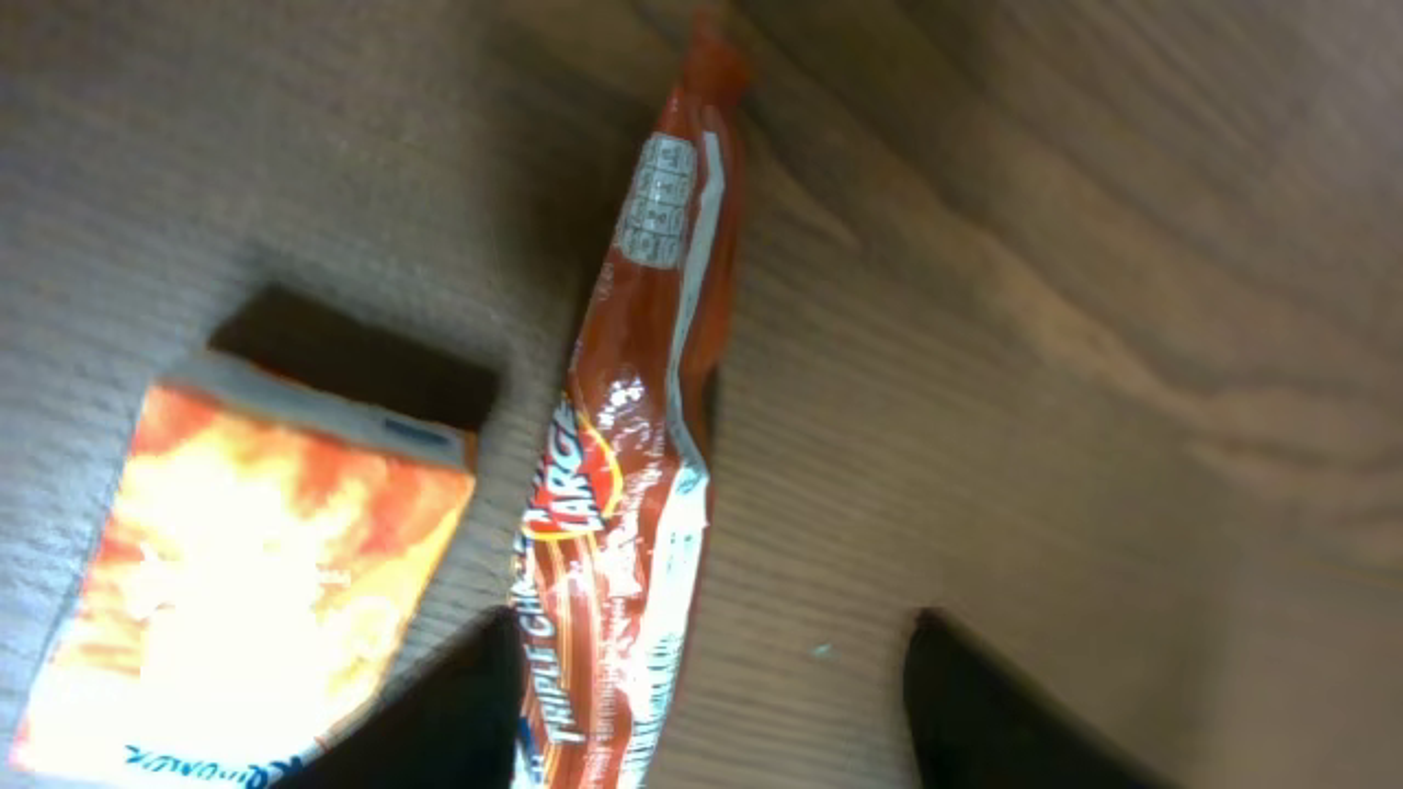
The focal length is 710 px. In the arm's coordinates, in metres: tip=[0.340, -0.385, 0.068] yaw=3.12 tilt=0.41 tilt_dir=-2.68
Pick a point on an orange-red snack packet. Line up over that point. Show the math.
Orange-red snack packet: at (617, 518)
Spot straight below the gripper: (634, 542)
Error right in the picture ≈ -0.002 m
Error up in the picture ≈ 0.004 m
Picture right, in the arm's axes = (cos(yaw), sin(yaw)) = (cos(3.12), sin(3.12)) = (-1.000, 0.022)
Picture up, in the arm's axes = (-sin(yaw), cos(yaw)) = (-0.022, -1.000)
Move = error right · picture right + error up · picture up = -0.002 · (-1.000, 0.022) + 0.004 · (-0.022, -1.000) = (0.002, -0.004) m
Target = tip + move = (0.340, -0.385) + (0.002, -0.004) = (0.342, -0.389) m
Distance to move = √(0.002² + (-0.004)²) = 0.004 m
Lined up to begin with (within 0.02 m)? 0.004 < 0.02, so yes
